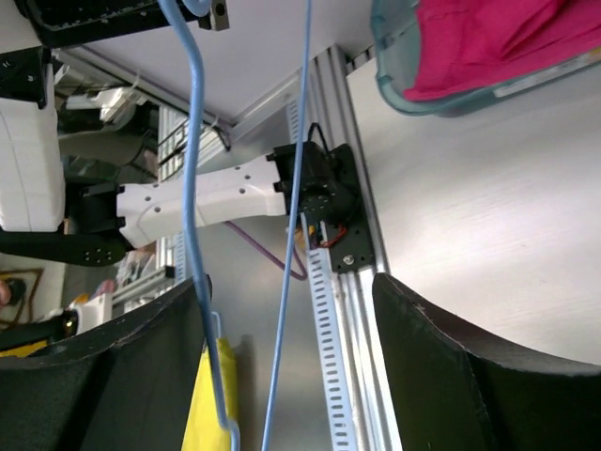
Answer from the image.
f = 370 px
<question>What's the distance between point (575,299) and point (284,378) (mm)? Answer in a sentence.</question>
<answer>A string stretched from point (575,299) to point (284,378) would measure 400 mm.</answer>
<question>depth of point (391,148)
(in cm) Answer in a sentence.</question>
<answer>Point (391,148) has a depth from the camera of 53.1 cm.</answer>
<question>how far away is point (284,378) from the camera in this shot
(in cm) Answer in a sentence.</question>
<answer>The range from the camera to point (284,378) is 57.1 cm.</answer>
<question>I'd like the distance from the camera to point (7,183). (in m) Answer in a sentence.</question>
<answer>The distance between the lens and point (7,183) is 0.319 m.</answer>
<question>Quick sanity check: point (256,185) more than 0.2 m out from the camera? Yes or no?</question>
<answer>Yes</answer>
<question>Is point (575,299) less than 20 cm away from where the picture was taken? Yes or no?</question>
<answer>No</answer>
